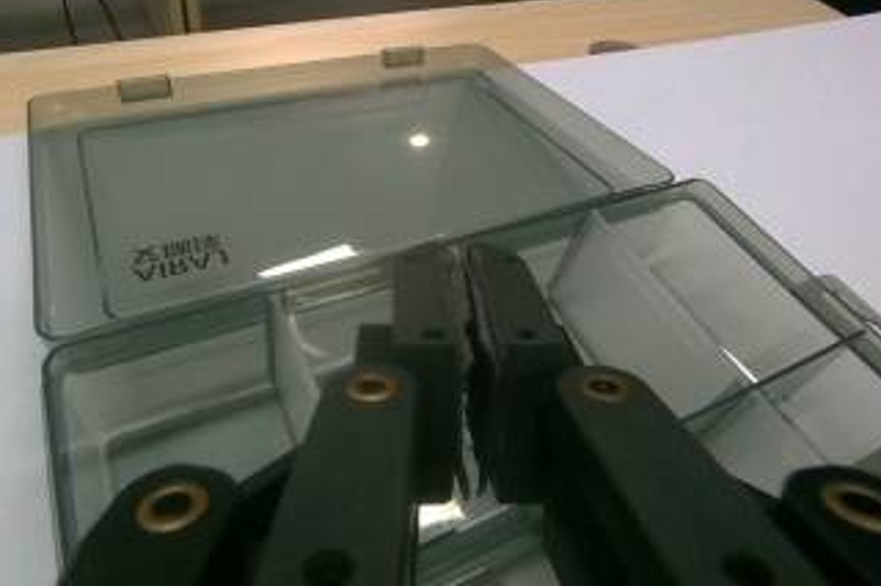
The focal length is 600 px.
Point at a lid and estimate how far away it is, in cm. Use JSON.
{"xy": [337, 174], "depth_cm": 22.8}
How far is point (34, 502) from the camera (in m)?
0.142
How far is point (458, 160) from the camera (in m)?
0.242
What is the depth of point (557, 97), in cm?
26.3
